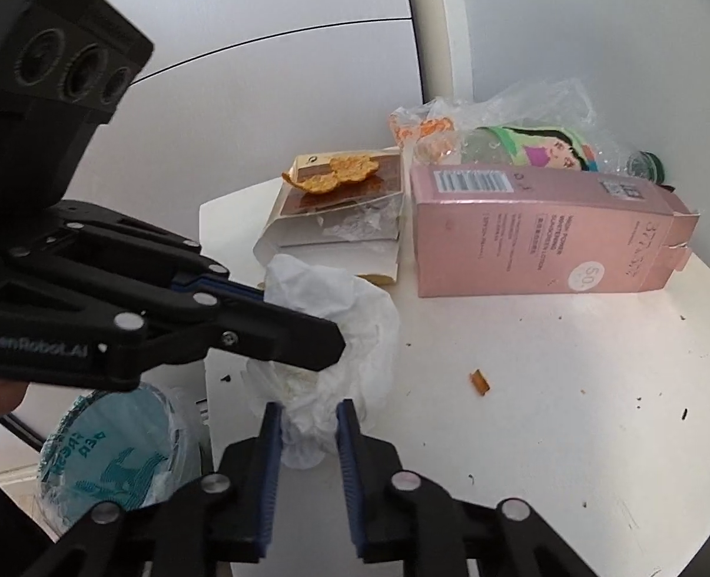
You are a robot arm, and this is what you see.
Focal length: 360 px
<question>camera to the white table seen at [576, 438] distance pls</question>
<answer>12.9 centimeters.</answer>
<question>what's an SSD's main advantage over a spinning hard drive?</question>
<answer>It reads and writes data much faster.</answer>
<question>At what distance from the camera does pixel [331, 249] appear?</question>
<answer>20.7 centimeters.</answer>
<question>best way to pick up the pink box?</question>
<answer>Grip opposite sides gently, don't crush it</answer>
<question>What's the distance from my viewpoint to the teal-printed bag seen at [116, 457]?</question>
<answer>41.8 centimeters.</answer>
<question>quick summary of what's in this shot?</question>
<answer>A white table with litter on it, including a pink box, a plastic bottle, an open carton and crumpled white tissue, with black robot grippers in front and a lined bin at lower left.</answer>
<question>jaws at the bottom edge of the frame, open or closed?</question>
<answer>Open, with a gap between the tips</answer>
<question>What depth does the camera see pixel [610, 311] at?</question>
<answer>17.5 centimeters.</answer>
